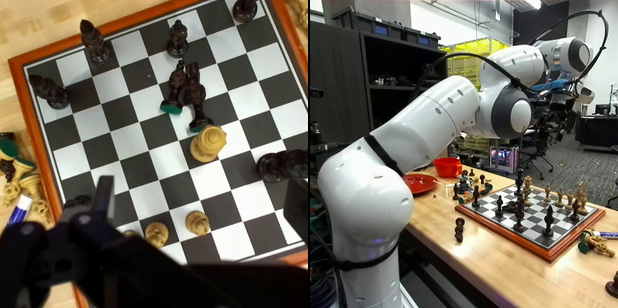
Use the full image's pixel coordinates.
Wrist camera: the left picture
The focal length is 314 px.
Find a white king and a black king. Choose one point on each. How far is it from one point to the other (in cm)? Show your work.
White king: pixel (208, 142), depth: about 29.8 cm
Black king: pixel (292, 165), depth: about 29.0 cm
Offset in the image plane: about 7.8 cm
Depth offset = 29.8 - 29.0 = 0.8 cm
Distance = sqrt(offset in the image plane^2 + depth offset^2) = sqrt(7.8^2 + 0.8^2) = 7.8 cm
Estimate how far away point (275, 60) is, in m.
0.396
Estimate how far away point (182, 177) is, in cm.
39.2
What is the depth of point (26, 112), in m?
0.422
